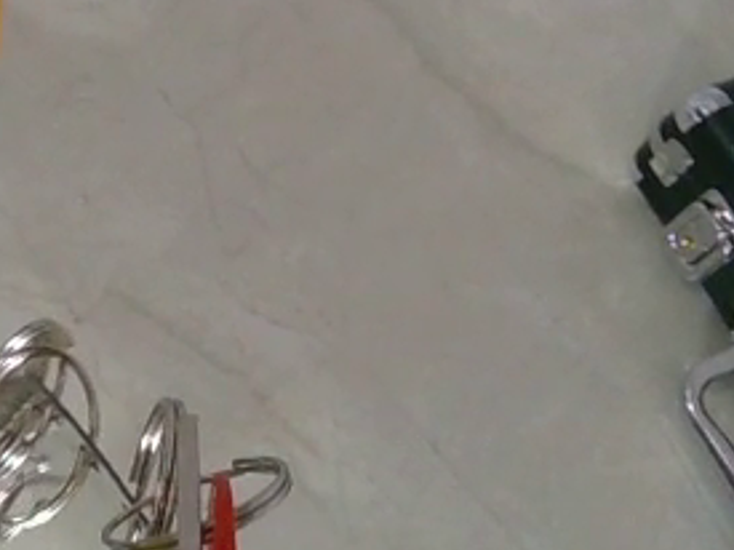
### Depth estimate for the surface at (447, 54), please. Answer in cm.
I'd estimate 50.4 centimetres.

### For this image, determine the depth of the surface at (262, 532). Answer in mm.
Approximately 386 millimetres.

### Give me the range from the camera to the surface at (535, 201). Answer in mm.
It's 480 millimetres away.

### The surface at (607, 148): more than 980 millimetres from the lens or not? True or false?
False.

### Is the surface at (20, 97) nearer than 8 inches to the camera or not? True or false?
False.

